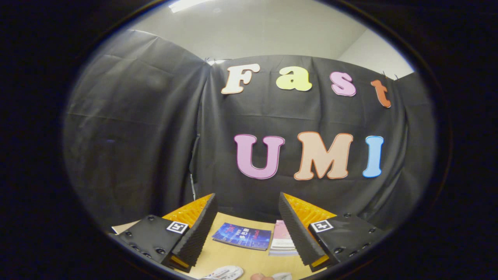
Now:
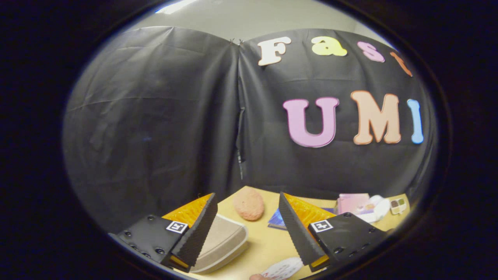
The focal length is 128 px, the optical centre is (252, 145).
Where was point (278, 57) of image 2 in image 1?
[241, 87]
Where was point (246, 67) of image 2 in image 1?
[210, 92]
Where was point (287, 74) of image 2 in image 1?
[244, 108]
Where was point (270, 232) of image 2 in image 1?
[215, 244]
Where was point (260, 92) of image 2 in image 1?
[217, 121]
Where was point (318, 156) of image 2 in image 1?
[263, 186]
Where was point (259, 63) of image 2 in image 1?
[222, 91]
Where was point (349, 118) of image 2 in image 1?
[293, 156]
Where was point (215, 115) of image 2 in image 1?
[173, 140]
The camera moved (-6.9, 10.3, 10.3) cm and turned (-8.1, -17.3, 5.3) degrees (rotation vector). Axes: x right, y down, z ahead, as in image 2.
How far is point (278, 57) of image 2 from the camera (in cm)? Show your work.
In image 1: (241, 87)
Lens distortion: too large to triangulate
Depth by eye ≈ 73.2 cm
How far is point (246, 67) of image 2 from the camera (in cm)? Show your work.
In image 1: (210, 92)
Lens distortion: too large to triangulate
Depth by eye ≈ 87.2 cm
